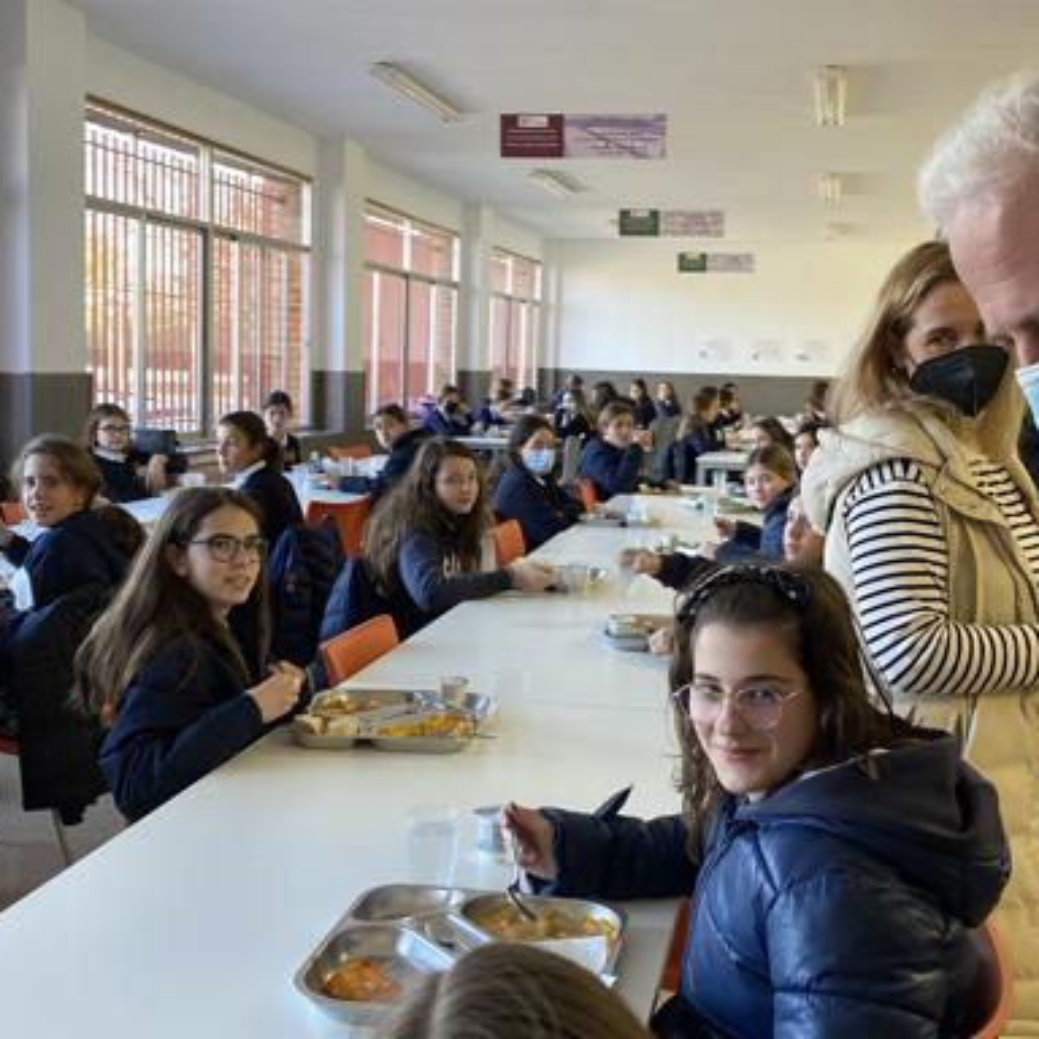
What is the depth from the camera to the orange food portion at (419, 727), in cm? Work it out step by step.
Opposite edges: (377, 727), (475, 726)
True span across the line of sight ≈ 18.3 cm
Span in pixels = √((475 − 377)² + (727 − 726)²) = 98 px
Focal length ≈ 1310 px
Distance = focal length × true span / span in pixels = 1310 × 18.3 / 98 = 244.6 cm
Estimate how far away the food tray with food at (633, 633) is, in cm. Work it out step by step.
Opposite edges: (602, 630), (673, 630)
True span across the line of sight ≈ 18.3 cm
Span in pixels = 673 − 602 = 71 px
Distance = focal length × true span / span in pixels = 1310 × 18.3 / 71 = 337.6 cm
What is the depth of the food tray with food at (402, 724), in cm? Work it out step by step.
Opposite edges: (299, 715), (484, 723)
True span across the line of sight ≈ 34.9 cm
Span in pixels = √((484 − 299)² + (723 − 715)²) = 185 px
Distance = focal length × true span / span in pixels = 1310 × 34.9 / 185 = 247.1 cm
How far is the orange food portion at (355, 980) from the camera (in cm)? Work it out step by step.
Opposite edges: (320, 987), (399, 987)
True span across the line of sight ≈ 8.9 cm
Span in pixels = 399 − 320 = 79 px
Distance = focal length × true span / span in pixels = 1310 × 8.9 / 79 = 147.6 cm
